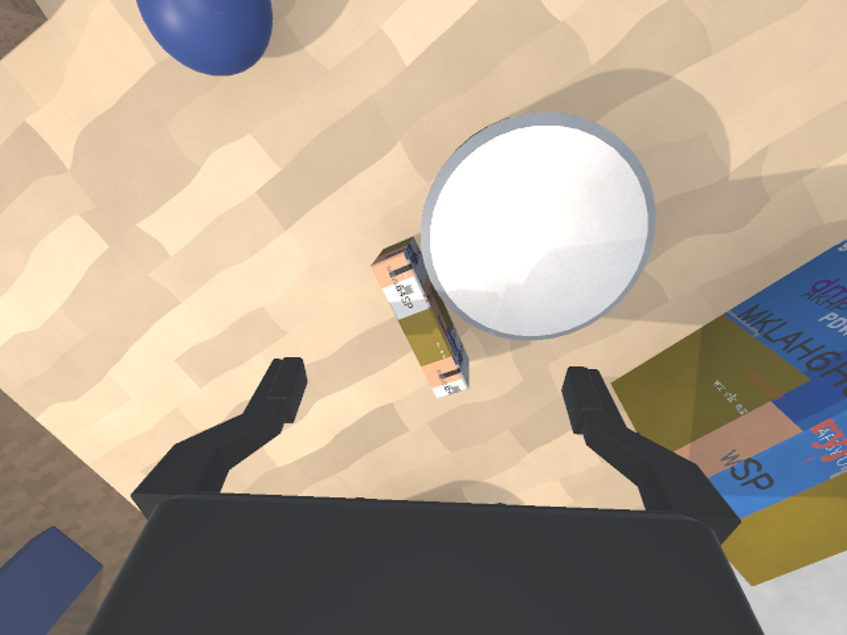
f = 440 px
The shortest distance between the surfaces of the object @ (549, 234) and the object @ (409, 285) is 0.2 inches.
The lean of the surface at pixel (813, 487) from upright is 90 degrees.
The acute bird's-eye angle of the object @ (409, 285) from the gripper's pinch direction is 65 degrees.
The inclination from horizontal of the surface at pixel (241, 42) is 66 degrees.
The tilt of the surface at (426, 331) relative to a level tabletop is 0 degrees.
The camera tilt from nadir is 24 degrees.
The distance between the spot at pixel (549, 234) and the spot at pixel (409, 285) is 2.3 inches.
